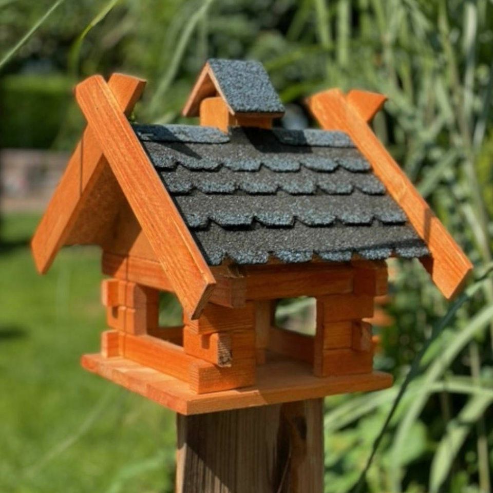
Question: Based on this photo, what's the distance between the wooden birdhouse seen at <239, 238> and pixel <167, 396>? A rough figure will do.
Answer: 17 centimeters

Question: How far off is the wooden birdhouse seen at <239, 238> from whoever took this picture? A rough figure will do.
Answer: 135 centimeters

Question: How distant is pixel <299, 137> from pixel <300, 252>? A rough figure will do.
Answer: 20 centimeters

